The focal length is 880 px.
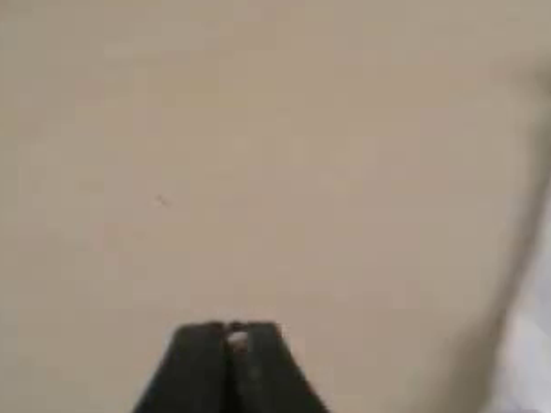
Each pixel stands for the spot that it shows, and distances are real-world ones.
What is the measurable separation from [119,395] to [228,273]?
0.259 feet

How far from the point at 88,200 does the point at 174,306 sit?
0.09m

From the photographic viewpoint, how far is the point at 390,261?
1.406 feet

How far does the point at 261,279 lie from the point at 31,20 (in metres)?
0.25

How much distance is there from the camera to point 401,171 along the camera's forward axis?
17.71 inches

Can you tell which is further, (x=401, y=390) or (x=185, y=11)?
(x=185, y=11)

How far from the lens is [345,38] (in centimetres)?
49.8

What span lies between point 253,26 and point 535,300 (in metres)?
0.23

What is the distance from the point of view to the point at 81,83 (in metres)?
0.53

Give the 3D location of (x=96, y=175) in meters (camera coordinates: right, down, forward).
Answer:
(-0.101, -0.018, 0.492)

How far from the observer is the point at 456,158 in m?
0.45

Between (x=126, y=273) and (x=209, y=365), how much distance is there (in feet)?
1.19

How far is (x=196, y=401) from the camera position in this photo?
9.4 cm

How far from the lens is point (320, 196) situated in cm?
45.3

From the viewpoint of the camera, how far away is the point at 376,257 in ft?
1.41

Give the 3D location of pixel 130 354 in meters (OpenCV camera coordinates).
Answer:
(-0.071, 0.073, 0.435)

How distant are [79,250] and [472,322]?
0.20 meters

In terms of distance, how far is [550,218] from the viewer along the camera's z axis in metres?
0.42

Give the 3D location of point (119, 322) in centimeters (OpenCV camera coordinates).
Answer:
(-7.9, 5.8, 44.5)
